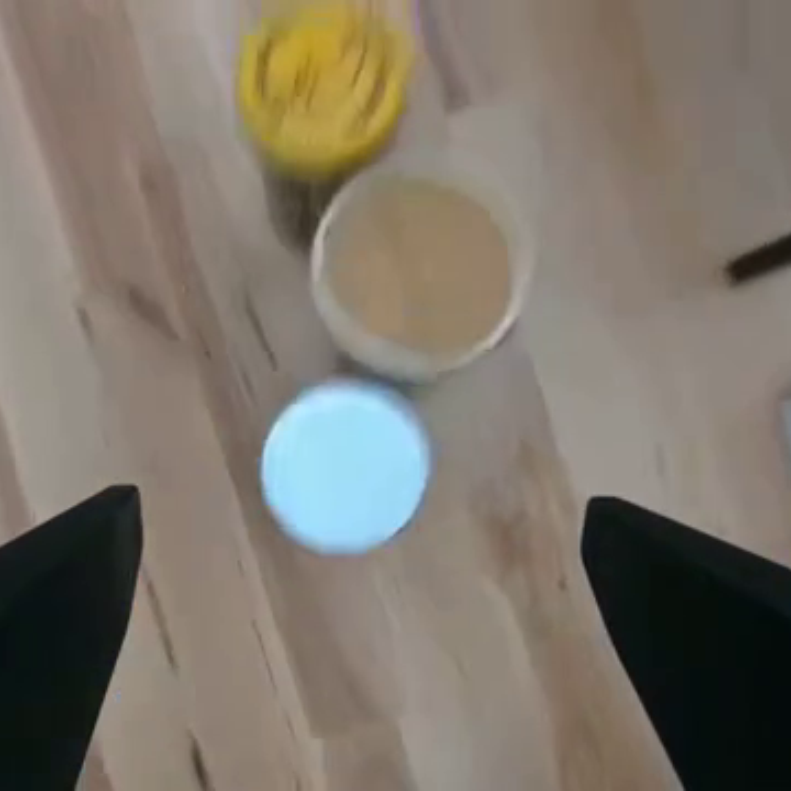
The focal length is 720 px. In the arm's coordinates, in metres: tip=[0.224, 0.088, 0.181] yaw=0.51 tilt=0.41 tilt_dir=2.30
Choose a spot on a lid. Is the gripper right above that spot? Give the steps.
Lid: pixel (324, 67)
Where the gripper would land: (369, 483)
Gap right in the image ~ -0.012 m
Gap up in the image ~ 0.113 m
Image right, in the arm's axes = (cos(yaw), sin(yaw)) = (cos(0.51), sin(0.51)) = (0.873, 0.488)
Image up, in the arm's axes = (-sin(yaw), cos(yaw)) = (-0.488, 0.873)
Move = gap right * image right + gap up * image up = -0.012 * (0.873, 0.488) + 0.113 * (-0.488, 0.873) = (-0.066, 0.093) m
Goal = tip + move = (0.224, 0.088) + (-0.066, 0.093) = (0.158, 0.181) m
Length of the move = sqrt((-0.066)**2 + 0.093**2) = 0.114 m
Lined up (within 0.02 m)? 0.114 >= 0.02, so no
